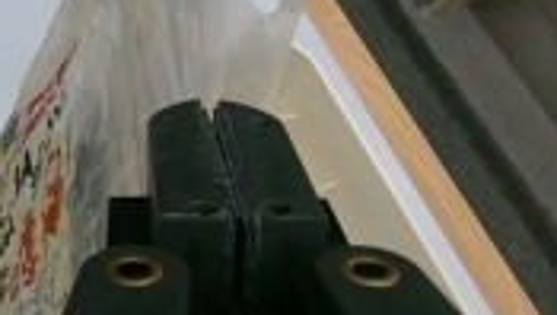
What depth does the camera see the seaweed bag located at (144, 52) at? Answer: Around 5.2in.
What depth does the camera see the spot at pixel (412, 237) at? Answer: Around 16.7in.
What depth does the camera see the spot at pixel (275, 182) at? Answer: Around 3.5in.
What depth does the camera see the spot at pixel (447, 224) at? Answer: Around 23.1in.
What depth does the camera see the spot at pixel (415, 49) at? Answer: Around 63.6in.
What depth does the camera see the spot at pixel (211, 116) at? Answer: Around 4.6in.
